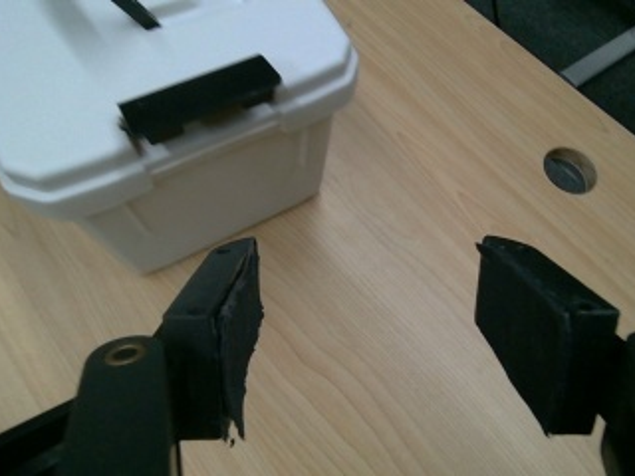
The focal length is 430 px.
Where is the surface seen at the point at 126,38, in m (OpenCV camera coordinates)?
(-0.092, -0.096, 0.211)

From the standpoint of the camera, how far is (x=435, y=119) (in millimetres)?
386

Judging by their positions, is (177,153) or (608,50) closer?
(177,153)

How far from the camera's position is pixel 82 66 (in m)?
0.203

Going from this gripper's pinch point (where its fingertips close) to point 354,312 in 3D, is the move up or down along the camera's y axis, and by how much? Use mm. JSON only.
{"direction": "down", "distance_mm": 47}

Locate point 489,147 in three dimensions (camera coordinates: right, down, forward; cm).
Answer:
(15.3, -8.0, 37.7)

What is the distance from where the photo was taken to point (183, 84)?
0.622ft

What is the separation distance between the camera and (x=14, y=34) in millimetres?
208

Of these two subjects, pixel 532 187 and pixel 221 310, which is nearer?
pixel 221 310

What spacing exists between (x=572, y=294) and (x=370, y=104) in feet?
1.127

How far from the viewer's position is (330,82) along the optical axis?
0.733 feet

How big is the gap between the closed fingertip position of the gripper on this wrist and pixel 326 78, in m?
0.140

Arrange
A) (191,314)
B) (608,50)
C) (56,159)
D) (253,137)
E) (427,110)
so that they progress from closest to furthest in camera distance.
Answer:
1. (191,314)
2. (56,159)
3. (253,137)
4. (427,110)
5. (608,50)

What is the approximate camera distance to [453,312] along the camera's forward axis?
1.028ft

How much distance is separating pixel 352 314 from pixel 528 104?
26.9 centimetres

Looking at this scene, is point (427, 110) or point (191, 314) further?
point (427, 110)

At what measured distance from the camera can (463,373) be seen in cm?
29.6

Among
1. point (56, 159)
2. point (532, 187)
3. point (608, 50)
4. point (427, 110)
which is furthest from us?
point (608, 50)

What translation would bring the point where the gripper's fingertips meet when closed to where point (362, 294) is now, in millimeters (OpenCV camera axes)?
(20, 35, 204)

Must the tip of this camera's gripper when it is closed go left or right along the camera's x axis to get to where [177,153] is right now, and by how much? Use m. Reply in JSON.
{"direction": "left", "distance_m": 0.078}

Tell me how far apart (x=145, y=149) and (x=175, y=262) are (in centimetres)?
13.6

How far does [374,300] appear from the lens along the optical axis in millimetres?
314

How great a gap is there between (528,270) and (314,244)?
0.253 metres

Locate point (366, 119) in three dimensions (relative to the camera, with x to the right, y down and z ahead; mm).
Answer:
(44, -105, 381)

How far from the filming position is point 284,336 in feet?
0.986

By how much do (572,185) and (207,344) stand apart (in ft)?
1.307

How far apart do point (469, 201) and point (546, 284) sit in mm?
294
